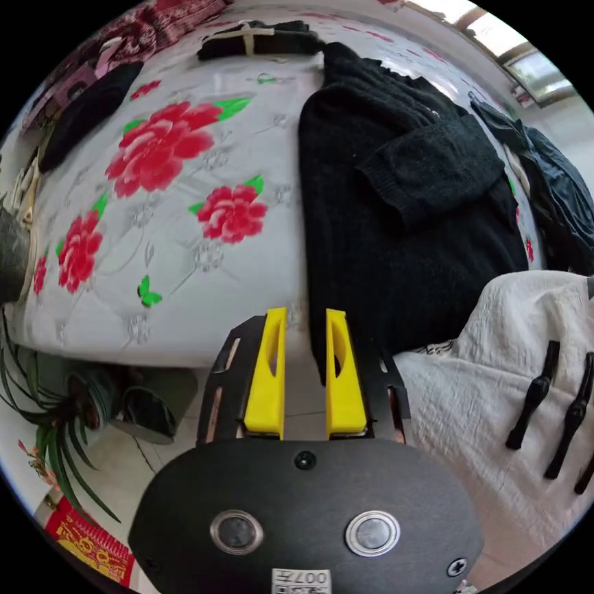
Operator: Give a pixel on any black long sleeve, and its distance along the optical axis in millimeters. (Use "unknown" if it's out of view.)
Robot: (403, 208), 183 millimeters
